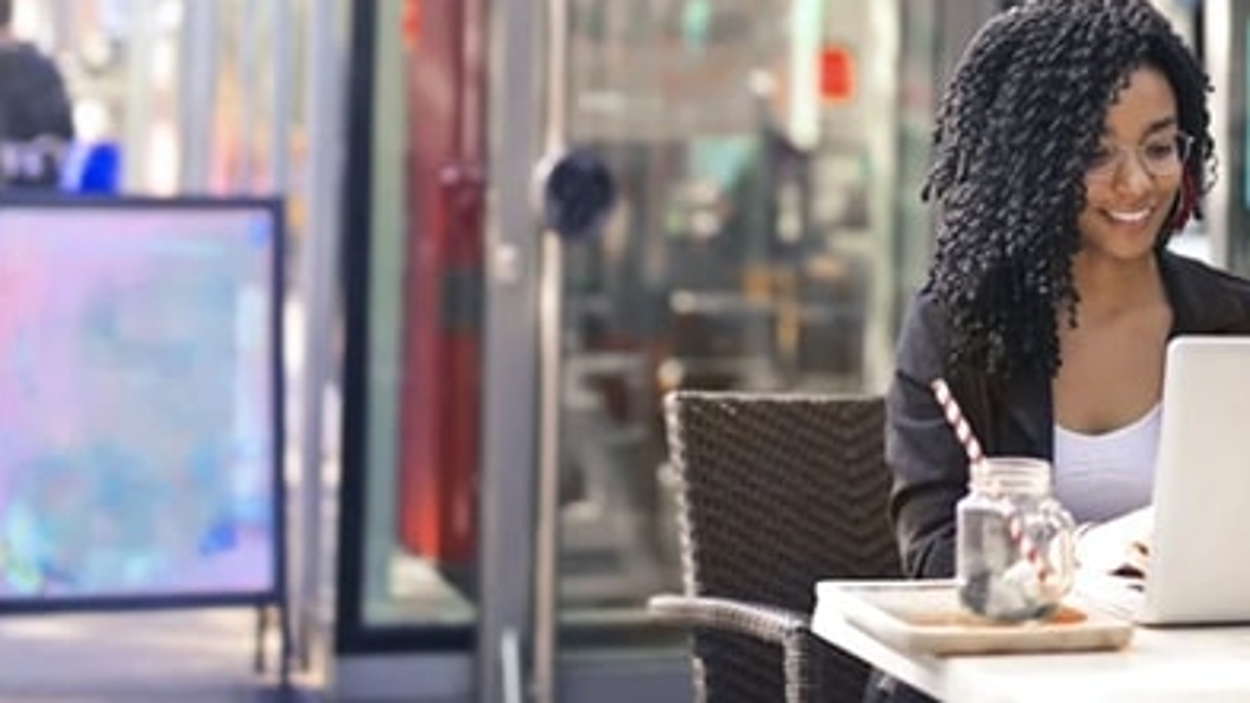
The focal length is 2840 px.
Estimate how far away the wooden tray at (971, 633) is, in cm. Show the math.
Endpoints: (844, 618), (1131, 629)
Actual size ≈ 24.2 cm
Size in pixels = √((1131 − 844)² + (629 − 618)²) = 287 px
Distance = focal length × actual size / size in pixels = 2840 × 24.2 / 287 = 239.5 cm
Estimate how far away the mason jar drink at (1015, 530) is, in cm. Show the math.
Endpoints: (1015, 457), (1015, 621)
Actual size ≈ 13.9 cm
Size in pixels = 621 − 457 = 164 px
Distance = focal length × actual size / size in pixels = 2840 × 13.9 / 164 = 240.7 cm
